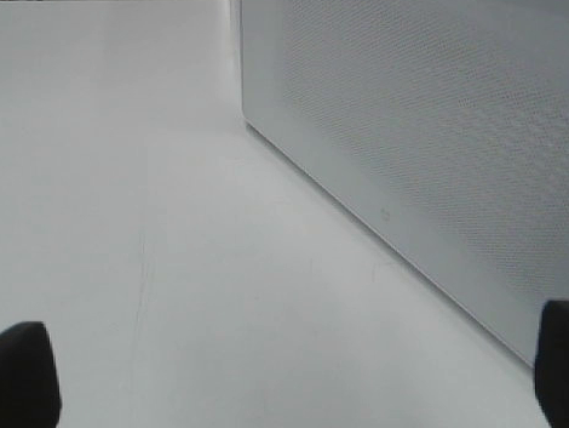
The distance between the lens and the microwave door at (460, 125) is 336 millimeters.
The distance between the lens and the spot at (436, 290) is 431 millimeters.
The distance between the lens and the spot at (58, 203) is 485 millimeters.
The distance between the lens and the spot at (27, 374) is 110 millimeters.
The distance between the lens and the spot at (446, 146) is 354 millimeters.
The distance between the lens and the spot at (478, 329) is 410 millimeters.
